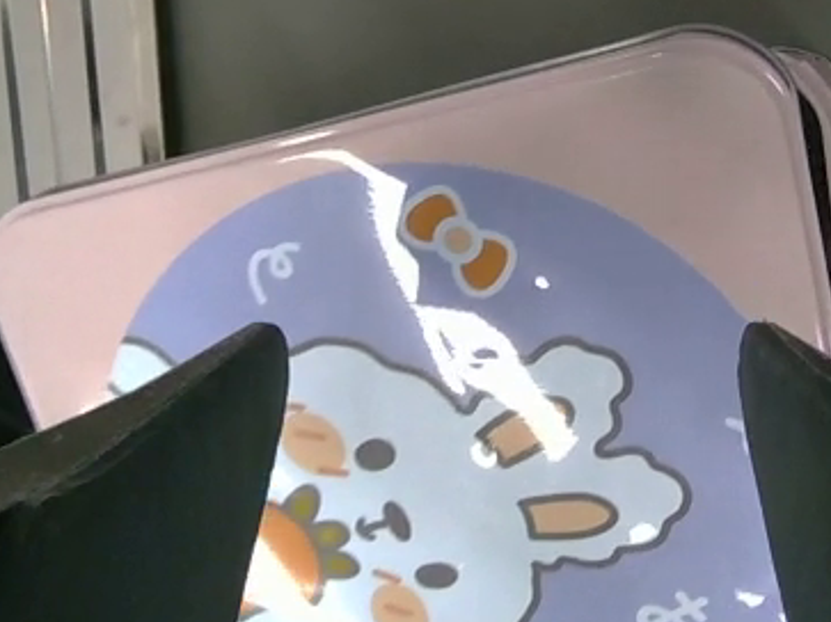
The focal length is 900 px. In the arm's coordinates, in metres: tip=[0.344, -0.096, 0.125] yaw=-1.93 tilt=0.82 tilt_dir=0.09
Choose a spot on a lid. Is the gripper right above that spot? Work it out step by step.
Lid: at (511, 270)
Spot straight below the gripper: (567, 308)
Gap right in the picture ≈ -0.010 m
Gap up in the picture ≈ 0.007 m
Picture right, in the arm's axes = (cos(yaw), sin(yaw)) = (cos(-1.93), sin(-1.93)) = (-0.352, -0.936)
Picture up, in the arm's axes = (-sin(yaw), cos(yaw)) = (0.936, -0.352)
Move = gap right × picture right + gap up × picture up = -0.010 × (-0.352, -0.936) + 0.007 × (0.936, -0.352) = (0.010, 0.007) m
Goal = tip + move = (0.344, -0.096) + (0.010, 0.007) = (0.354, -0.089) m
Distance to move = √(0.010² + 0.007²) = 0.012 m
Lined up (within 0.02 m)? 0.012 < 0.02, so yes
